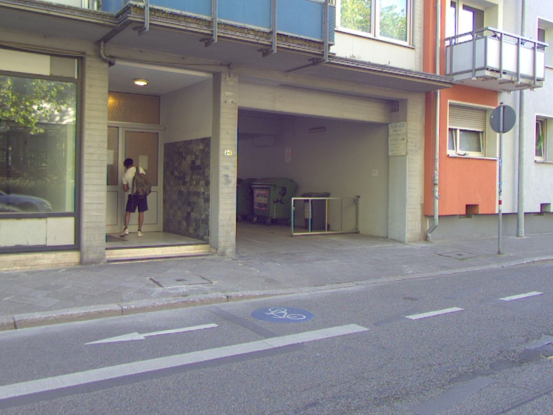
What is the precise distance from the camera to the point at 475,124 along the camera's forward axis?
1438cm

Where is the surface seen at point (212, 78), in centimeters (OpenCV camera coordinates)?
(-123, -238, 939)

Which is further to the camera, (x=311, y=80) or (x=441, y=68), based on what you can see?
(x=441, y=68)

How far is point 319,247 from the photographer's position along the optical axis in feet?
35.2

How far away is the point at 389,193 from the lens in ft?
42.3

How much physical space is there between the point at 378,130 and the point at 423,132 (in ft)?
3.68

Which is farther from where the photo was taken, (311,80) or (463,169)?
(463,169)

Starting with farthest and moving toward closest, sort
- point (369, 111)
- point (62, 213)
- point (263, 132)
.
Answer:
point (263, 132)
point (369, 111)
point (62, 213)

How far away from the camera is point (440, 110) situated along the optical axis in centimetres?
1296

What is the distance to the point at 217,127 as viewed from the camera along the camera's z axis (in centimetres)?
931

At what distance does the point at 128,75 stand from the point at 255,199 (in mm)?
7149

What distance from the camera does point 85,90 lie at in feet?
25.3

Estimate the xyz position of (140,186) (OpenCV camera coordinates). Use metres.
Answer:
(-2.78, -0.41, 9.90)

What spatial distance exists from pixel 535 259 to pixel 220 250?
21.7 ft

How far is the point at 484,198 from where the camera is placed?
14296 millimetres

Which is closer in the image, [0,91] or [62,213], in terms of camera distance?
[62,213]

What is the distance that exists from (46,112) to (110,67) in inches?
71.8

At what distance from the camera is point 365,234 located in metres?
12.7

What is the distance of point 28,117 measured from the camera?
11327 mm

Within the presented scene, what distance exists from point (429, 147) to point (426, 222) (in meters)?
1.81

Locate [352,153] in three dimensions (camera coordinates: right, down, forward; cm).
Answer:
(207, -144, 1404)

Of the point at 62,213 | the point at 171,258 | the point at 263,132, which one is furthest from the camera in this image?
the point at 263,132

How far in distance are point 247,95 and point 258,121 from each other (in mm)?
5836
